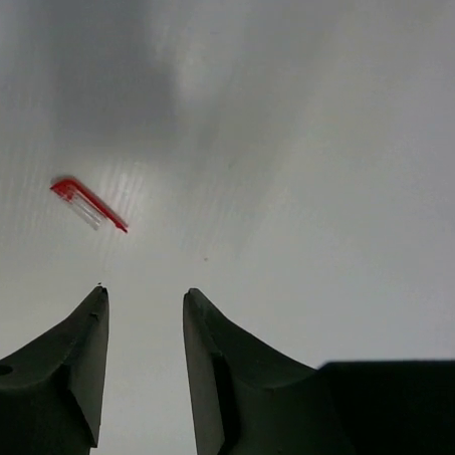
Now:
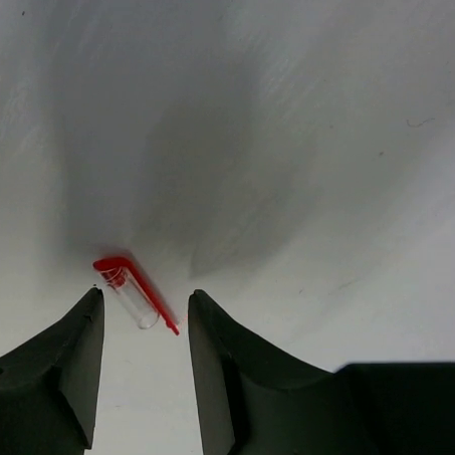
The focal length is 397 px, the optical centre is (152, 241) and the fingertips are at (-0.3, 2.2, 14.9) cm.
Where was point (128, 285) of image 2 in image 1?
[78, 198]
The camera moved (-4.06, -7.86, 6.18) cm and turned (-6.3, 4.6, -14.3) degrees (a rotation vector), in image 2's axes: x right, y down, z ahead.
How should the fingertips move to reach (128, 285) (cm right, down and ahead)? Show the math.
In image 1: (78, 198)
Lens distortion: small
Corrected for the turn = (78, 198) rotated by (6.3, -4.6, 14.3) degrees = (62, 131)
Shift in y = 131 - 285 = -154 px
Pixels from centre = 131 - 241 = -110 px
Depth = (focal length * move down - pixels from centre * move ahead) / shift = (397 * (-7.86) - (-110) * 6.18) / (-154) = (-3120.42 - (-679.8)) / (-154) = -2440.62 / (-154) = 15.8 cm
Right of the camera = (x - centre x) * depth / focal length = (128 - 152) * 15.8 / 397 = -1.0 cm
Down from the camera = (y - centre y) * depth / focal length = (285 - 241) * 15.8 / 397 = 1.8 cm
From the fingertips = (right, down, depth) - fingertips = (-1.0, 1.8, 15.8) - (-0.3, 2.2, 14.9) = (-0.7, -0.4, 0.9) cm
Would closing now pinch that exact spot? maybe
